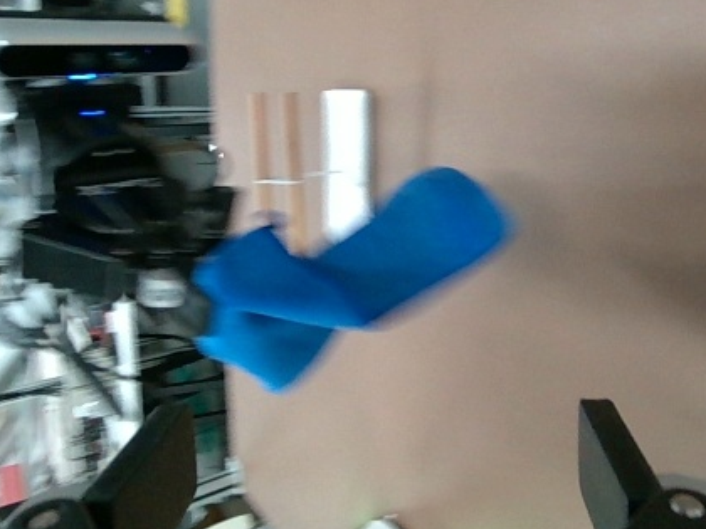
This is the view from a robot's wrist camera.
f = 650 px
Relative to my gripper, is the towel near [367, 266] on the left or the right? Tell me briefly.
Easy: left.

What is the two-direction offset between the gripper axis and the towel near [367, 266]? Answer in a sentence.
Move the gripper 0.029 meters left and 0.034 meters down.

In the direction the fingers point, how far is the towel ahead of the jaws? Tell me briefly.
0.276 meters more.

